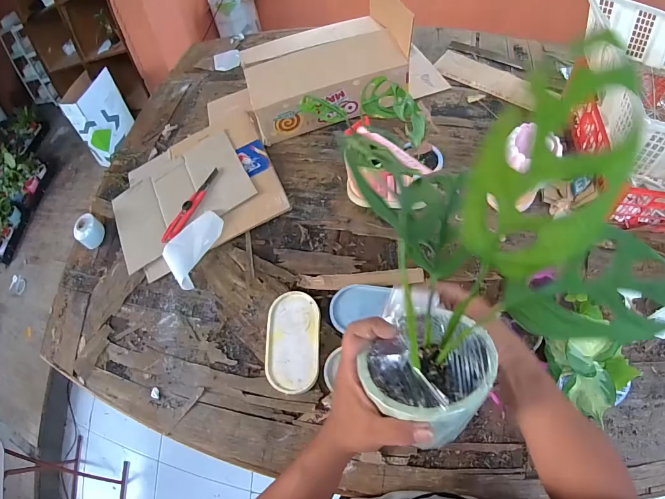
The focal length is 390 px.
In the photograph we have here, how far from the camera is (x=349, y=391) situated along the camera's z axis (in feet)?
1.031

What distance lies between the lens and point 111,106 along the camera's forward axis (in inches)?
62.25

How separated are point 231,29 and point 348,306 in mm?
1915

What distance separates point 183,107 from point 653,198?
1.158m

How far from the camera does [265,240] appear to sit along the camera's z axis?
2.443 ft

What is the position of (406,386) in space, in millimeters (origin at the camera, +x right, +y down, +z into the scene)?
(54, 105, 282)

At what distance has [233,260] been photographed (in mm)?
720

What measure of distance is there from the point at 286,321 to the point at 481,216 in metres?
0.482

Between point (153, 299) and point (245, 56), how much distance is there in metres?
0.568

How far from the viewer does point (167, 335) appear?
679 millimetres

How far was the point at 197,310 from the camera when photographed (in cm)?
69.4

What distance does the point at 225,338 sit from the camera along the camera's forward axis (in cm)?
66.0

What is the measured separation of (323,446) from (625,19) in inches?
40.20

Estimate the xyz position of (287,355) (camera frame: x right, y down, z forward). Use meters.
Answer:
(-0.077, 0.170, 0.619)

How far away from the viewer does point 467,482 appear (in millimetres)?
500

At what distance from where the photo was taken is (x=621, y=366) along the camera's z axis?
0.452 meters

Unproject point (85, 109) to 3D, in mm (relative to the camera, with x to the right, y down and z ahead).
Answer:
(-1182, -614, 1456)
